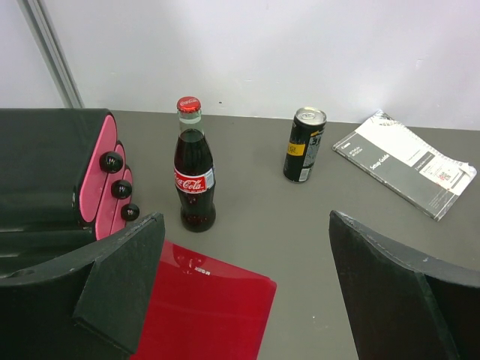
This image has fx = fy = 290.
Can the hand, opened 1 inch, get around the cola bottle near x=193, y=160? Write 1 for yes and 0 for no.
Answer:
0
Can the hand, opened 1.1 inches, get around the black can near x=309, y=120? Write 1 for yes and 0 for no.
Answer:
0
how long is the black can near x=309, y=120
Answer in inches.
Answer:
Maybe 5.8 inches.
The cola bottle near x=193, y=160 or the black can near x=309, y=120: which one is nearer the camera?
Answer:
The cola bottle is nearer the lens.
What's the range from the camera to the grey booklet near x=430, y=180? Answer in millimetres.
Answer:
About 616 millimetres.
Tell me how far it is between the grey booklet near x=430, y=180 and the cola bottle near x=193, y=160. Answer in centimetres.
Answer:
Estimated: 51.7 centimetres.
